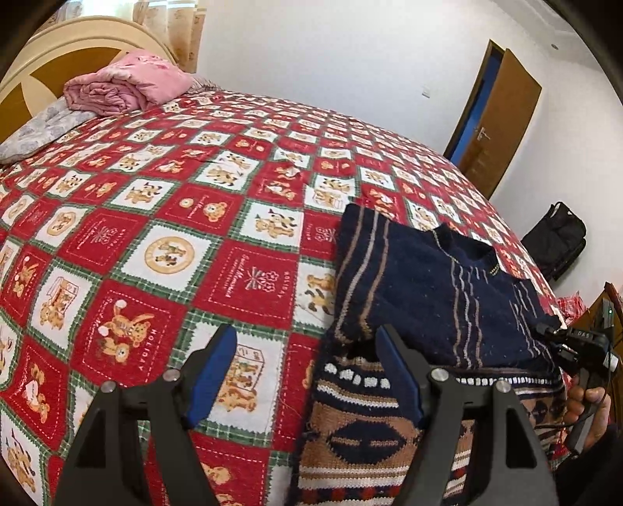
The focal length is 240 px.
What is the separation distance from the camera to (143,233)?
21.2 centimetres

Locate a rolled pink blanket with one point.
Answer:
(125, 86)

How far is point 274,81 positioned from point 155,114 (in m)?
1.44

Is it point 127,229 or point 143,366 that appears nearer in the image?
point 143,366

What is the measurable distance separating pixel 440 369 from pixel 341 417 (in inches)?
3.77

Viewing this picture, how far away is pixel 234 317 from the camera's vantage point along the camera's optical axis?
0.18 metres

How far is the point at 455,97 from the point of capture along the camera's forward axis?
150.1 cm

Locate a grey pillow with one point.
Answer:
(43, 129)

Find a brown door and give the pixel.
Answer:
[502,121]

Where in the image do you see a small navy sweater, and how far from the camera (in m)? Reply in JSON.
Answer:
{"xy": [432, 296], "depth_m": 0.221}

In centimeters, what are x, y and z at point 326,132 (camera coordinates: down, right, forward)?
(-42.1, 6.9, 67.0)

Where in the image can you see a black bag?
(557, 238)

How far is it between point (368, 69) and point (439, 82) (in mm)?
706

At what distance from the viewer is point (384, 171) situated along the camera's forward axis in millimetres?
510

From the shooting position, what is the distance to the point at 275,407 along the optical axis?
0.14 m

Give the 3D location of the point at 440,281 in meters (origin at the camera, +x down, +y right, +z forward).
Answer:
(0.019, 0.158, 0.243)

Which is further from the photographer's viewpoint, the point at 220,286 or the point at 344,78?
the point at 344,78

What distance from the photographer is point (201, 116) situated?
1.865 feet

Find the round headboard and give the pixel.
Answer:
(58, 66)

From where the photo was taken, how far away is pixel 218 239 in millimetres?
241

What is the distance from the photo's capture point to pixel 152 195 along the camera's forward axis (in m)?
0.26

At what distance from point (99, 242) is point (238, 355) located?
19.6 centimetres

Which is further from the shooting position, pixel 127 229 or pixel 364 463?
pixel 127 229
